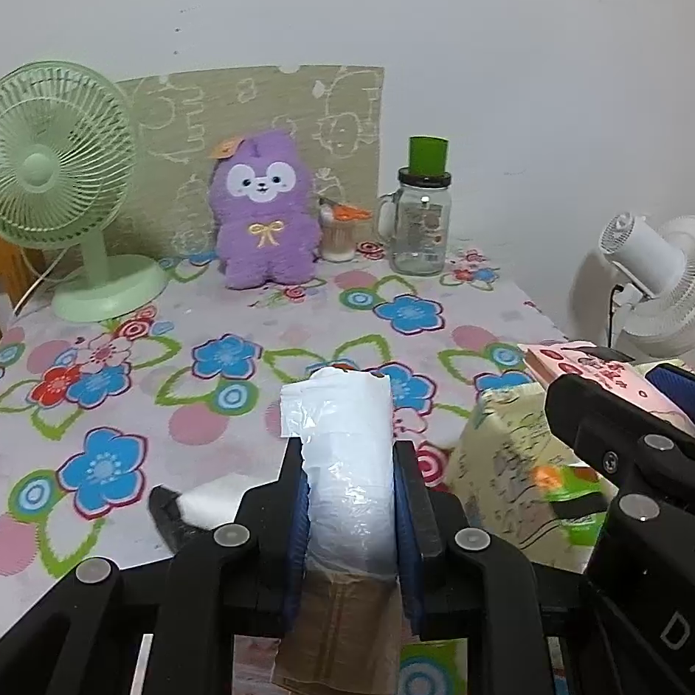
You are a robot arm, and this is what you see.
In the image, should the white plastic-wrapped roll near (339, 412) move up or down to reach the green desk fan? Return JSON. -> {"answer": "up"}
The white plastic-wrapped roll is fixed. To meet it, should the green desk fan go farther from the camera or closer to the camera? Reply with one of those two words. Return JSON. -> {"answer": "closer"}
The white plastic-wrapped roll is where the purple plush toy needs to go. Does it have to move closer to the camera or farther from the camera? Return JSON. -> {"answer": "closer"}
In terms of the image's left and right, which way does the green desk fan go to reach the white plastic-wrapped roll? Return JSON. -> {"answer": "right"}
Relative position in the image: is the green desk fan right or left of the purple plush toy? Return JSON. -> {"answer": "left"}
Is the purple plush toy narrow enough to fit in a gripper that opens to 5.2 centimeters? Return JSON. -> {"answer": false}
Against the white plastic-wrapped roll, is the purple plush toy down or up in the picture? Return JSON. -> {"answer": "up"}
